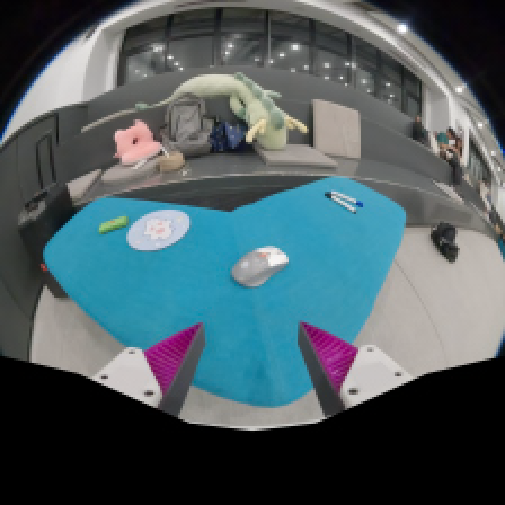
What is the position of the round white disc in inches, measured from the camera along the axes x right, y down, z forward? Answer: (-10.7, -2.6, 20.6)
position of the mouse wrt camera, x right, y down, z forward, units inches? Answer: (0.6, 1.2, 15.2)
